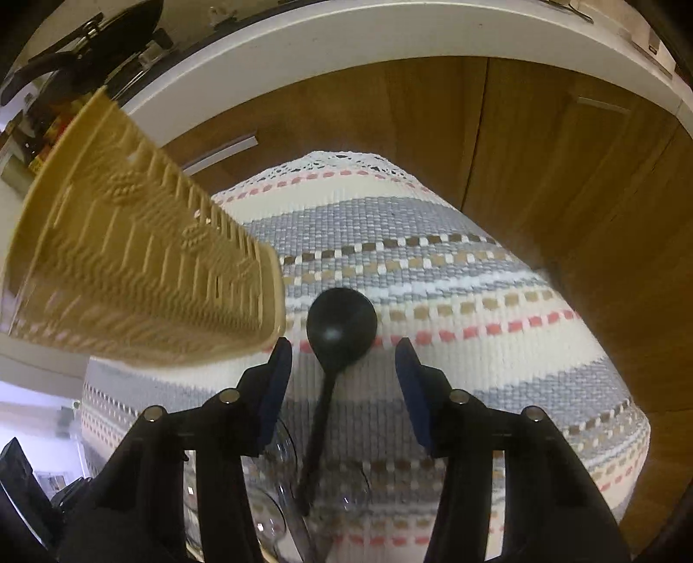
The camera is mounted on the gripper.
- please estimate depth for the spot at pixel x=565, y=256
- 59 cm or so.
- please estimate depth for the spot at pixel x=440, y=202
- 18 cm or so.
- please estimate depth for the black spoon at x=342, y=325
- 13 cm or so.
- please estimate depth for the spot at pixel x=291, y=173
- 20 cm or so.
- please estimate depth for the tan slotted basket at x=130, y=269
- 6 cm or so.
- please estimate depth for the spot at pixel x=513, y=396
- 11 cm or so.
